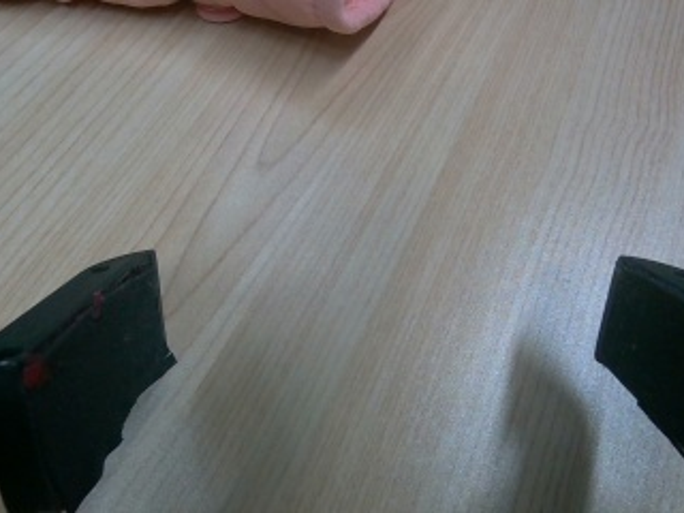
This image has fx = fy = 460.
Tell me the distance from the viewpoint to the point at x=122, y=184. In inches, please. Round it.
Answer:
5 inches
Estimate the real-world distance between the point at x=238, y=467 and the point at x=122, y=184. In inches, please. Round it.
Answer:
3 inches
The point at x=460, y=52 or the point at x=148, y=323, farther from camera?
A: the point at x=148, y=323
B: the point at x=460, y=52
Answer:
B: the point at x=460, y=52
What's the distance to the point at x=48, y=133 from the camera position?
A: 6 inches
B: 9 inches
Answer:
A: 6 inches
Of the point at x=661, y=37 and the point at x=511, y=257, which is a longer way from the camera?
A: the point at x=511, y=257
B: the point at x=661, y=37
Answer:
B: the point at x=661, y=37
